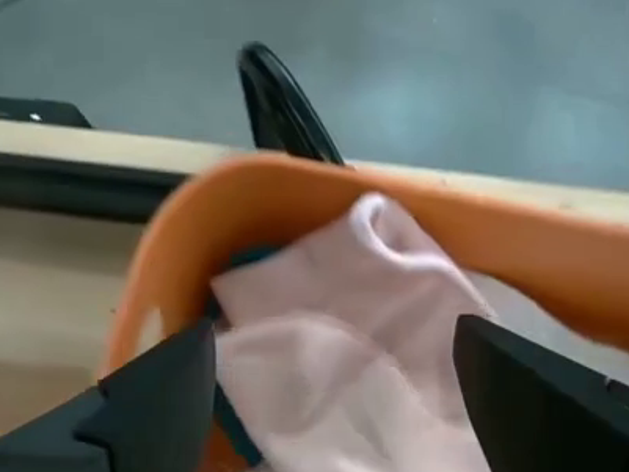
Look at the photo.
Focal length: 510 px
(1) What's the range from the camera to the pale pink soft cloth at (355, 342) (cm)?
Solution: Roughly 14.5 cm.
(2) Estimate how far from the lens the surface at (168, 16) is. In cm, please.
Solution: Roughly 128.6 cm.
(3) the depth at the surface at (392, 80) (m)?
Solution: Roughly 1.224 m.
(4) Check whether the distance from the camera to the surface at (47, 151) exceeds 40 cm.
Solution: No.
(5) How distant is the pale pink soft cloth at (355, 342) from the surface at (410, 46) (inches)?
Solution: Roughly 48.6 in.
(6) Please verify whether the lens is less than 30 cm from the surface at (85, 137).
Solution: Yes.
